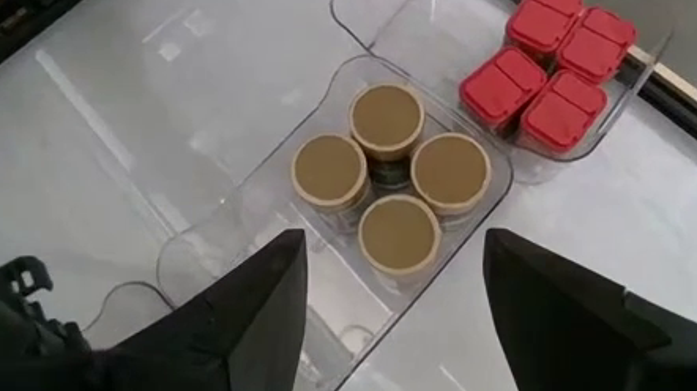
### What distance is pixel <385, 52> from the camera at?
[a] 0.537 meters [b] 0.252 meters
a

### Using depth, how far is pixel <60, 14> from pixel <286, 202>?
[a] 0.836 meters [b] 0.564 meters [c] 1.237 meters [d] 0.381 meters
d

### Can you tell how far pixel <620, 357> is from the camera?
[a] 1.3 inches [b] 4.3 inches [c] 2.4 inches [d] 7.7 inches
c

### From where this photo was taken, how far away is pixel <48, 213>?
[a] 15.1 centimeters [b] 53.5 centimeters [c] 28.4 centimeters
b

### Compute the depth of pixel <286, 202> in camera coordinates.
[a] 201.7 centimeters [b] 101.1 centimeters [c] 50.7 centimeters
c

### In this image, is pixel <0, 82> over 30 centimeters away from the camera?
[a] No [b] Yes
b

